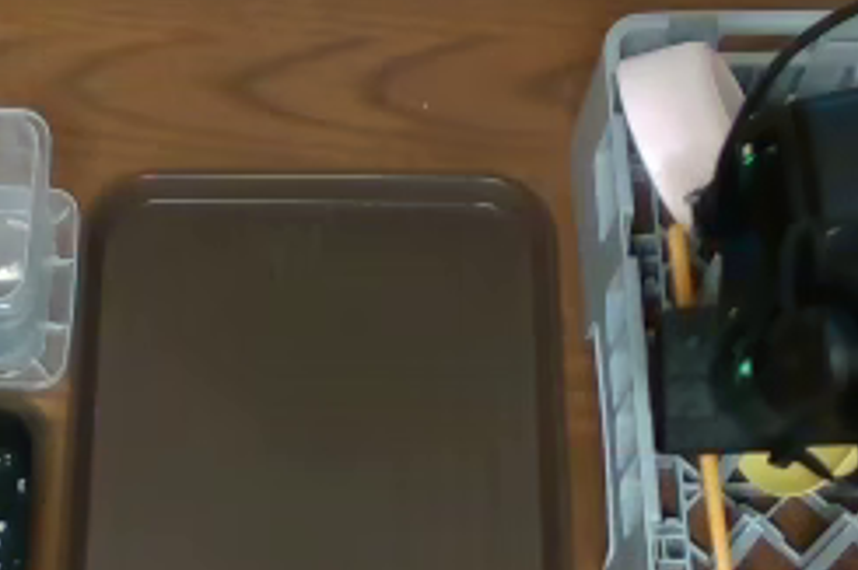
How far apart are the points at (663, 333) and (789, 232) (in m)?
0.10
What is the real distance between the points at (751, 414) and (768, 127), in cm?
12.8
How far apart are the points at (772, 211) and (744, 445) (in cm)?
12.9
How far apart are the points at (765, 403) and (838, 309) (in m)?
0.12
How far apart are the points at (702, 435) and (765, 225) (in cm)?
11.7
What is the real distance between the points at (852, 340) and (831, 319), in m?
0.01
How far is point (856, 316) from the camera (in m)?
0.55
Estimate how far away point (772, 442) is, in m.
0.72
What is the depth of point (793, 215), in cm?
61.9
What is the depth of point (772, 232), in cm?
62.8
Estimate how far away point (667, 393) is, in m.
0.72
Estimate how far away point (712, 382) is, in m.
0.71
